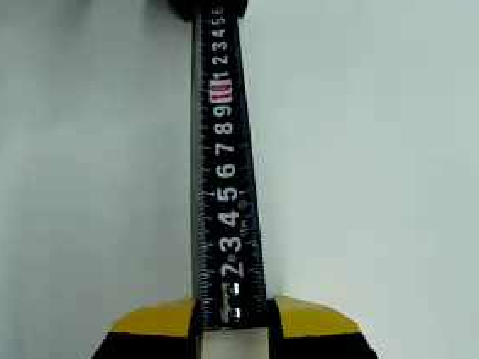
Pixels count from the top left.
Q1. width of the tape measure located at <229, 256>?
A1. That'd be about 2.3 cm.

